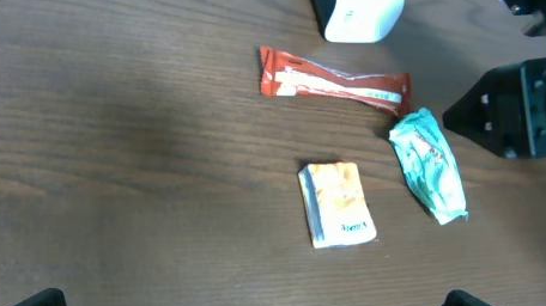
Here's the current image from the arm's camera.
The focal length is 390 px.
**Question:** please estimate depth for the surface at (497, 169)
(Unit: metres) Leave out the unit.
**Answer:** 0.469

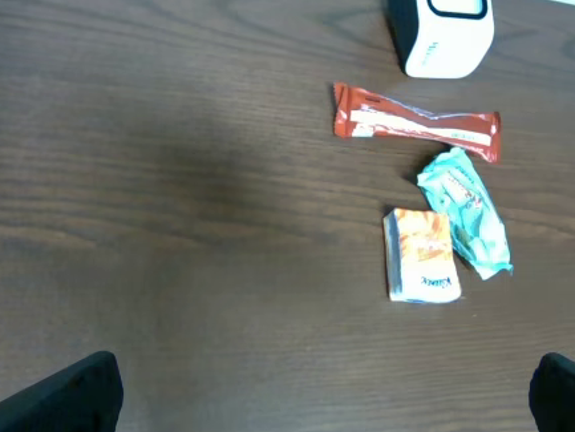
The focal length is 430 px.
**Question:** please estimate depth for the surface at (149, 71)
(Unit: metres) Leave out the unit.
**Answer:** 0.382

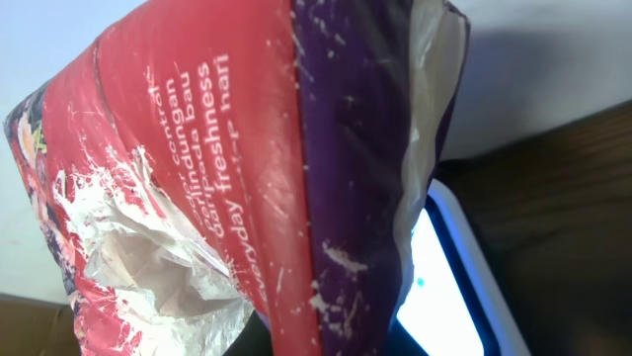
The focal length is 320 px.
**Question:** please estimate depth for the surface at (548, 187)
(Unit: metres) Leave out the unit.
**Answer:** 0.189

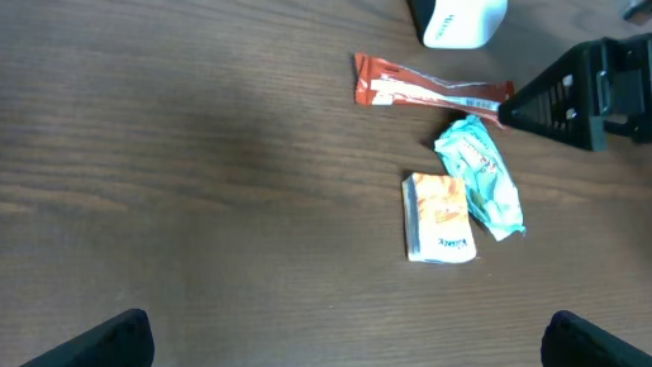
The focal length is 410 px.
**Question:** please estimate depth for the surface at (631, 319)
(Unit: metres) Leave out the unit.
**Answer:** 0.378

